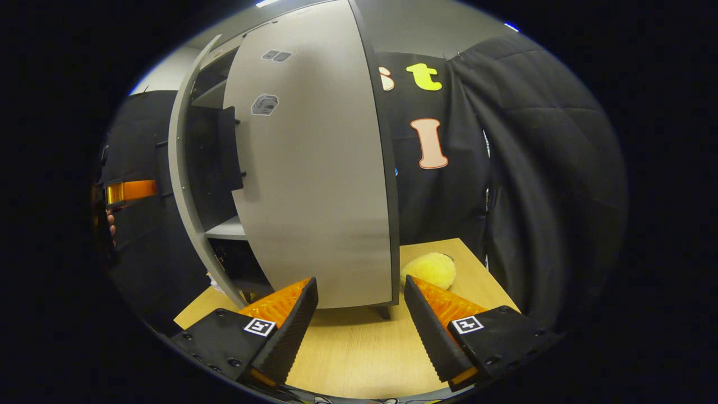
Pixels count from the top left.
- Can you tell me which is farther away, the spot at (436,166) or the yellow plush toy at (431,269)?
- The spot at (436,166).
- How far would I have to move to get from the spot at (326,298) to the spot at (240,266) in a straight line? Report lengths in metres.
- 0.344 meters.
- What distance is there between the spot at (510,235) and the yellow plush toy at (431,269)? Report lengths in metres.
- 0.570 meters.
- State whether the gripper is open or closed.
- The gripper is open.
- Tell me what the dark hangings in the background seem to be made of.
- They seem to be made of black fabric.
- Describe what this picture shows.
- A fisheye view past two gripper fingers shows a pale cabinet with an open door on a light wood-look surface, with a fuzzy yellow object beside it and black curtains behind decorated with cut-out letters.
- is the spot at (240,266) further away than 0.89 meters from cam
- No.
